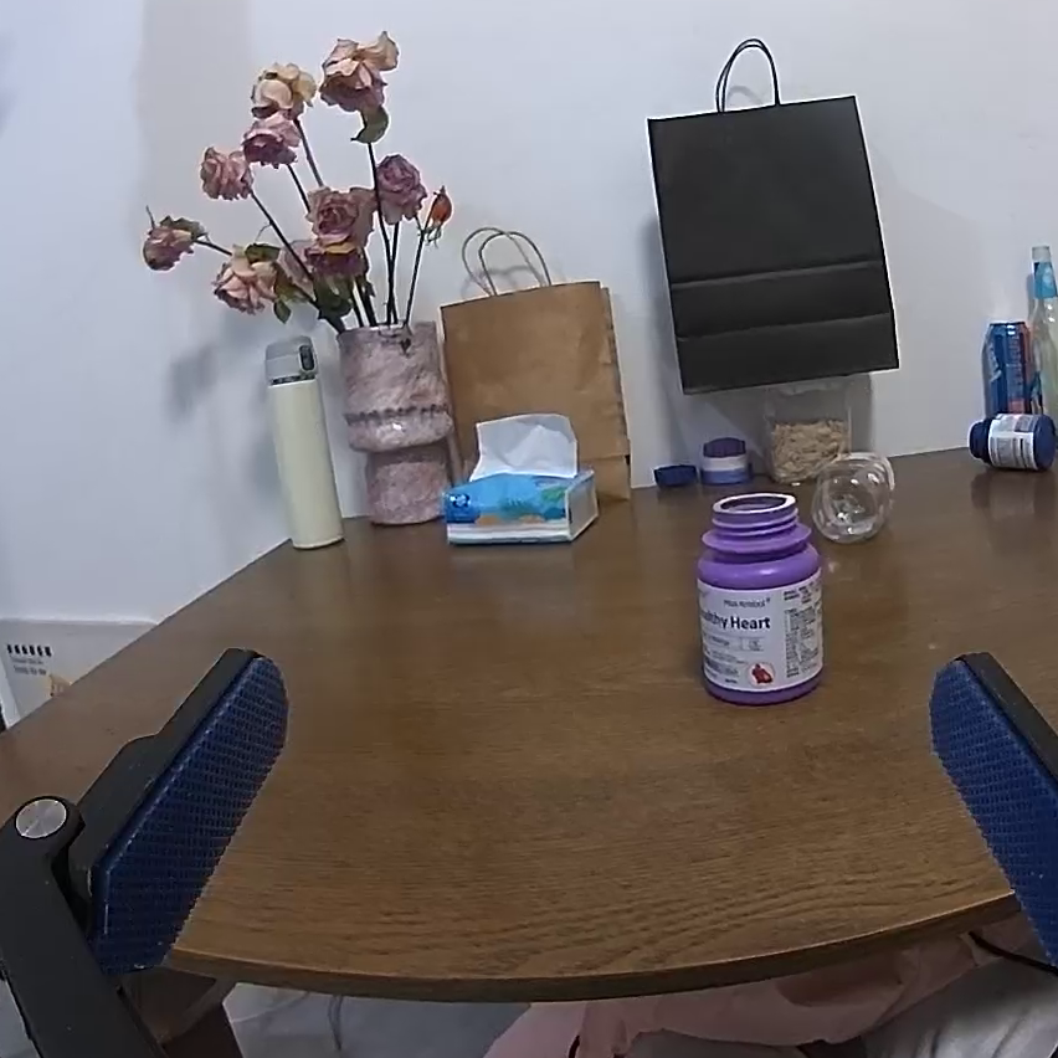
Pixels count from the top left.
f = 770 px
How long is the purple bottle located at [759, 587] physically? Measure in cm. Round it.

10cm

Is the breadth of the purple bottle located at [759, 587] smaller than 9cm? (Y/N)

Y

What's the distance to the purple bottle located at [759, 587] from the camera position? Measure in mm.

354mm

